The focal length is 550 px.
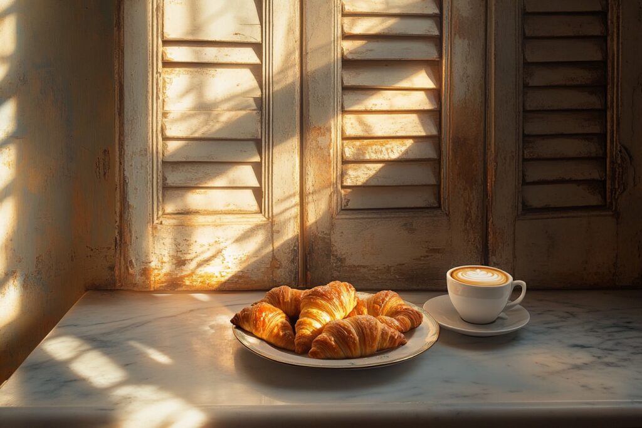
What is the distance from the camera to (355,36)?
129 centimetres

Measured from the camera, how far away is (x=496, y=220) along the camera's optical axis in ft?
4.33

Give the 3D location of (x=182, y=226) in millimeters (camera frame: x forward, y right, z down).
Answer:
(1285, -323, 29)

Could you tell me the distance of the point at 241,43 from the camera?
4.20 feet

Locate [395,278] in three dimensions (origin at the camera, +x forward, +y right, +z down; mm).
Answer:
(1338, 181, 156)

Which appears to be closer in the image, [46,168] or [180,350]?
[180,350]

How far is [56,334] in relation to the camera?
1.06m

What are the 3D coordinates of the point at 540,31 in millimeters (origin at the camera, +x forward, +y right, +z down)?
(1292, 513, -426)

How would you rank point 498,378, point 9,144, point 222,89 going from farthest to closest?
point 222,89 > point 9,144 > point 498,378

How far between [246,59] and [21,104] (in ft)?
1.58

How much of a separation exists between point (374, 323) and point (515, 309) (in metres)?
0.39

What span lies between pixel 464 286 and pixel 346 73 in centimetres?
57

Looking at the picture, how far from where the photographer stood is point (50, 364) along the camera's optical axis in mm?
936

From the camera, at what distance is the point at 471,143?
4.31ft

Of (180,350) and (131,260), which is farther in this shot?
(131,260)

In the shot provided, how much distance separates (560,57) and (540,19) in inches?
3.9

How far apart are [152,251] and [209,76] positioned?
16.9 inches

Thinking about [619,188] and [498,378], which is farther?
[619,188]

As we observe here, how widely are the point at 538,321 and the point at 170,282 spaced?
2.70 feet

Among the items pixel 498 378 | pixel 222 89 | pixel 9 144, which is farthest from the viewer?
pixel 222 89

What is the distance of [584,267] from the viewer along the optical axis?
134cm

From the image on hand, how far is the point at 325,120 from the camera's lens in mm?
1297

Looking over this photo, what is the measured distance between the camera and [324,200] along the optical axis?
1314mm
